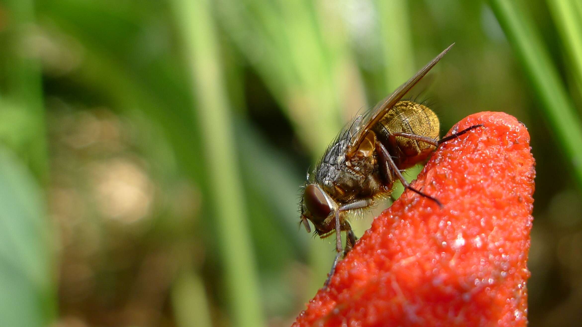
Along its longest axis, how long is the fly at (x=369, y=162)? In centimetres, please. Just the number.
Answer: 1.1
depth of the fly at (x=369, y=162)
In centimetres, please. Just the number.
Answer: 3.6
